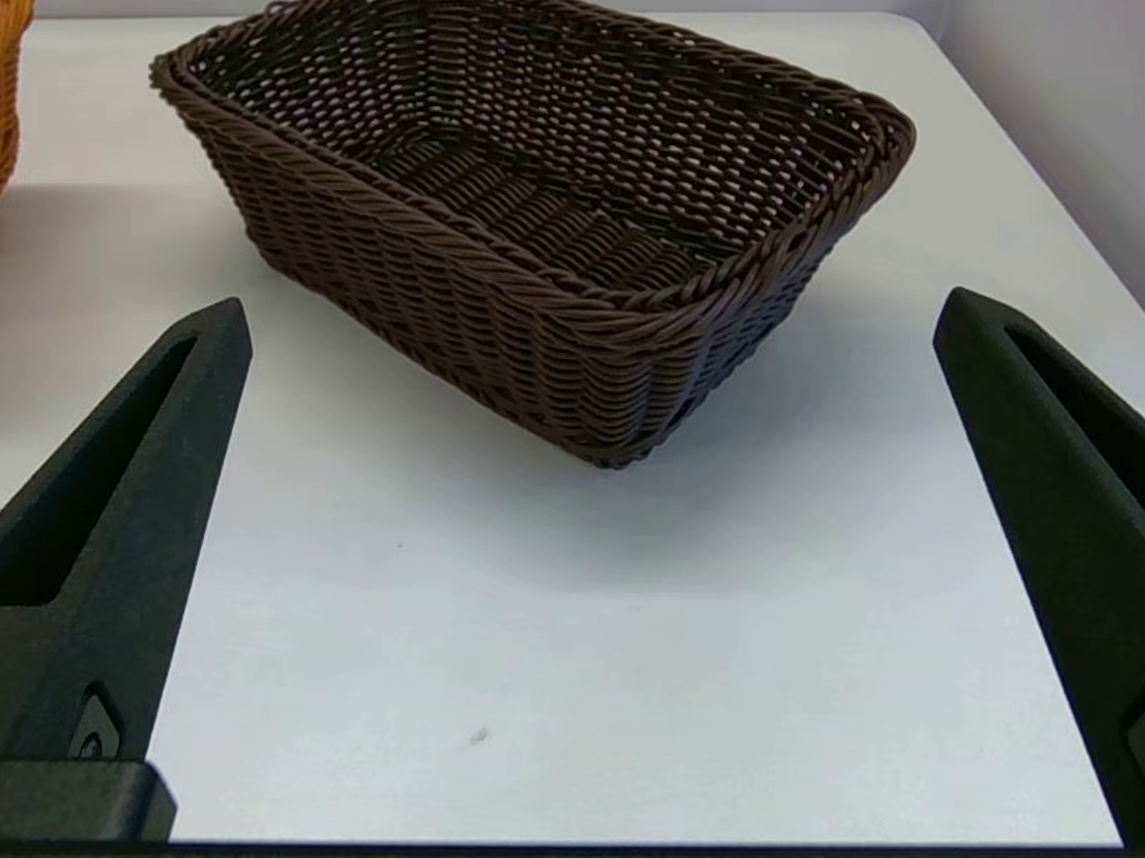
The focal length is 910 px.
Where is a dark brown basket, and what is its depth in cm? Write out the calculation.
Location: (565, 185)
Edges: (386, 340), (595, 8)
Span in pixels = √((595 - 386)² + (340 - 8)²) = 392 px
Actual span ≈ 21.1 cm
Distance = focal length · actual span / span in pixels = 910 · 21.1 / 392 = 49.0 cm
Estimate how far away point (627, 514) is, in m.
0.378
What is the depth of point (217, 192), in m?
0.580
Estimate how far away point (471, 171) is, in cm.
55.9
